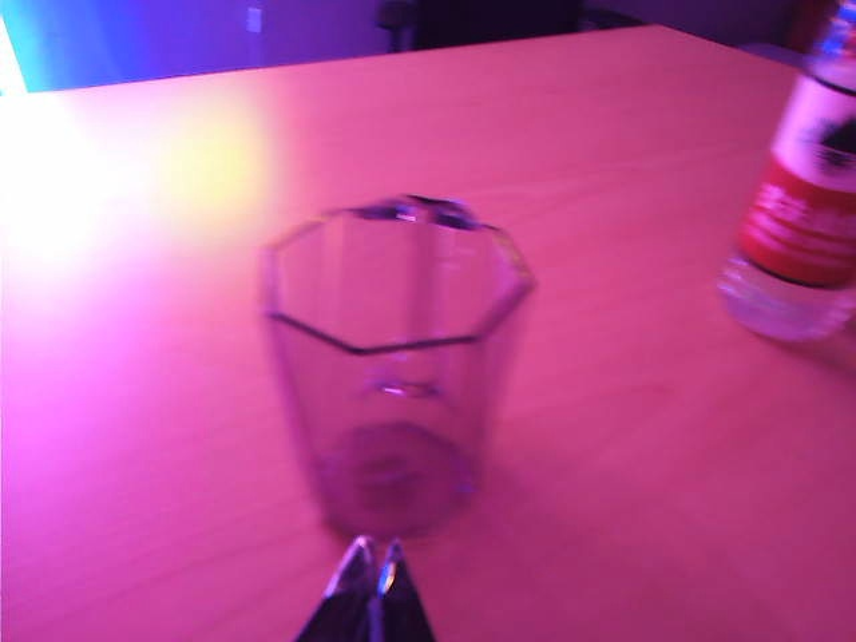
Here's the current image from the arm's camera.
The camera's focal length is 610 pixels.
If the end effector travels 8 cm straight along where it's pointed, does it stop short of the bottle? yes
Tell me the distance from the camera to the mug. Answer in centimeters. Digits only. 15.8
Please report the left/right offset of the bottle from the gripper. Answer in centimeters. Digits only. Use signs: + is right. 17.7
